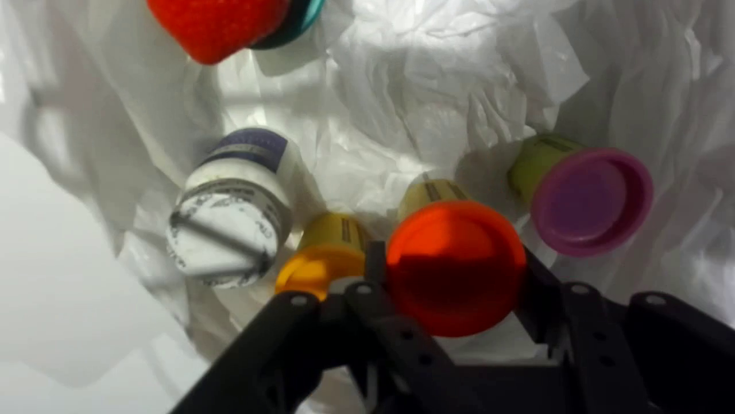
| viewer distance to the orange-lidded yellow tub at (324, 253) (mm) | 191 |
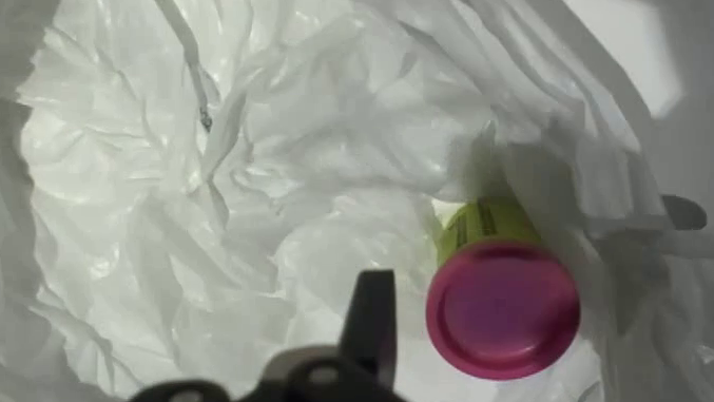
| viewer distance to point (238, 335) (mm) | 314 |
